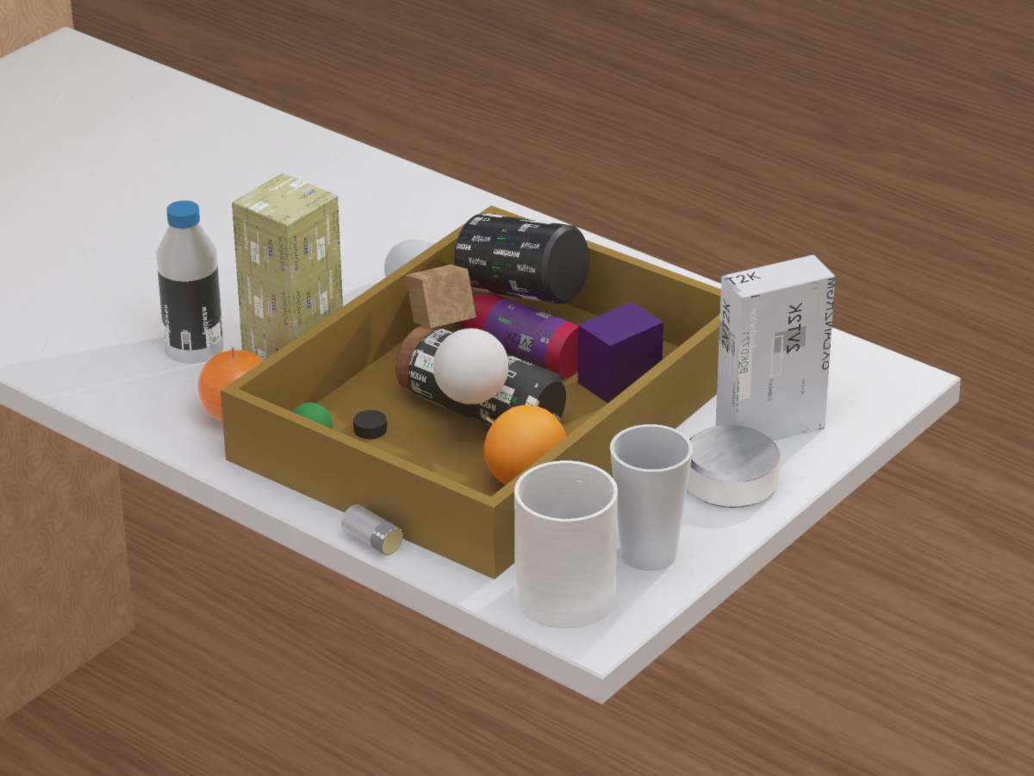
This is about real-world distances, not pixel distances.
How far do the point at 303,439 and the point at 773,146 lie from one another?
98.97 inches

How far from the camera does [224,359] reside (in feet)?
8.409

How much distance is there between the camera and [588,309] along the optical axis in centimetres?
273.8

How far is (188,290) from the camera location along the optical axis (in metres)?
2.628

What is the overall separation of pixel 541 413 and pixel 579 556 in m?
0.207

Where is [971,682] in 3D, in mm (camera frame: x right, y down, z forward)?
(587, 380, 3663)

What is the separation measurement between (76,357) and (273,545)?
1.260 m

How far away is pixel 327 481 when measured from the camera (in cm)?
246.9

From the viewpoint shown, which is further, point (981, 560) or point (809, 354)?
point (981, 560)

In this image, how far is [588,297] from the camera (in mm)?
2730

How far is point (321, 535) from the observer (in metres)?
2.447

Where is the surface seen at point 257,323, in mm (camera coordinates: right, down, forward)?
(-239, -59, 2608)

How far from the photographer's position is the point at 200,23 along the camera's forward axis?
5.255 meters

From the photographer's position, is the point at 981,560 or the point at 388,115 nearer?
the point at 981,560

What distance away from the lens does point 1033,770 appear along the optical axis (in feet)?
11.553

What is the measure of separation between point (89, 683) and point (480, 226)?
4.114 feet

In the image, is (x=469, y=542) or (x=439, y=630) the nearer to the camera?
(x=469, y=542)
